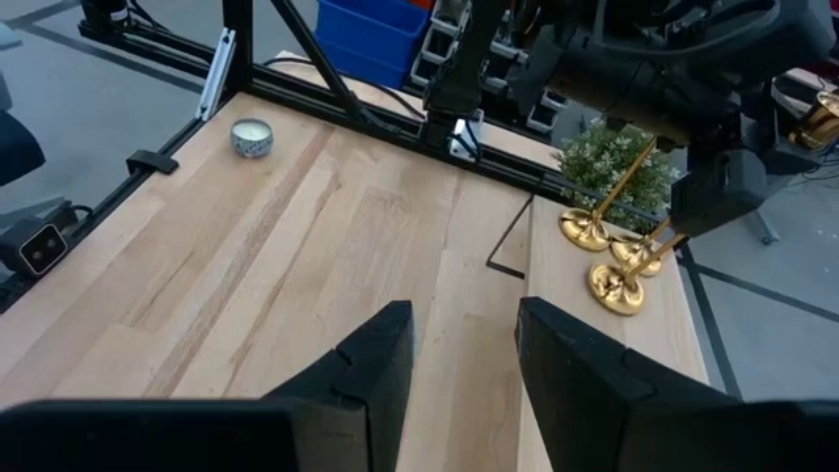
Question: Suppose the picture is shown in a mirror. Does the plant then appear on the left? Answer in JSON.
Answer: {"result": "yes"}

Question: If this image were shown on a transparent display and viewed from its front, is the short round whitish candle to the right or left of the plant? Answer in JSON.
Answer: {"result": "left"}

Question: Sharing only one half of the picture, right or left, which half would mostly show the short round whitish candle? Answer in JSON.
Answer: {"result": "left"}

